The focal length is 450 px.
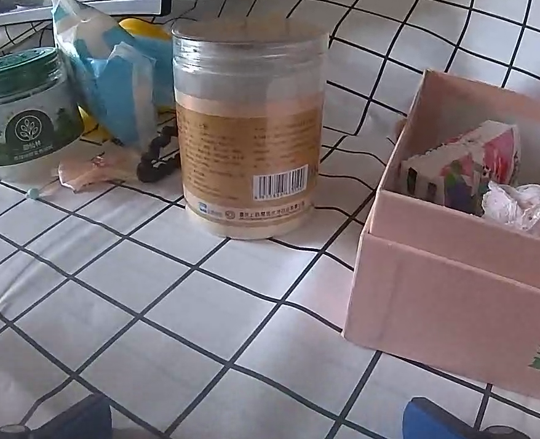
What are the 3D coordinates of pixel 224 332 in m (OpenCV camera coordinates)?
(-0.019, 0.046, 0.183)

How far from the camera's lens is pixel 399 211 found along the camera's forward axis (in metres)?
0.140

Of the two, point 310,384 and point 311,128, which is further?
point 311,128

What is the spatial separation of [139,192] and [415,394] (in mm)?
198

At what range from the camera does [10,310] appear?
188mm

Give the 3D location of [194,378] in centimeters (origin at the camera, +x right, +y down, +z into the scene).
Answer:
(-2.8, 6.0, 16.2)

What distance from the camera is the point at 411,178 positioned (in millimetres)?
188

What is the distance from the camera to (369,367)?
0.552 ft

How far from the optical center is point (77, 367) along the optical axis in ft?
0.535

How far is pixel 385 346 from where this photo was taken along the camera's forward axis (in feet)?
0.559

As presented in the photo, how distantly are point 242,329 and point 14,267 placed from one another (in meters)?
0.129

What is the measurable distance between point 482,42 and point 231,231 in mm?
260

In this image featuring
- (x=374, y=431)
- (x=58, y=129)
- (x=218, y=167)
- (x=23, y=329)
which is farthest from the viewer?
(x=58, y=129)

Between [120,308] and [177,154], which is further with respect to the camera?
[177,154]

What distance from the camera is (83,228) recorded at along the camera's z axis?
0.242 m

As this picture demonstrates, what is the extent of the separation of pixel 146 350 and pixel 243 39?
0.136 metres

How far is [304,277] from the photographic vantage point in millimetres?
210

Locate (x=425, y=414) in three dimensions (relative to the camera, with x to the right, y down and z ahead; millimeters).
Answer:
(41, 49, 104)

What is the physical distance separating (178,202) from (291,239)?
74 millimetres

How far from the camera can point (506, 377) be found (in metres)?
0.152

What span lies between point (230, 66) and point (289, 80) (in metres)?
0.027

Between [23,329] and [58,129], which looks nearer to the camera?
[23,329]

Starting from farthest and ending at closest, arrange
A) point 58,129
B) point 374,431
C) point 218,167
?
point 58,129 > point 218,167 > point 374,431
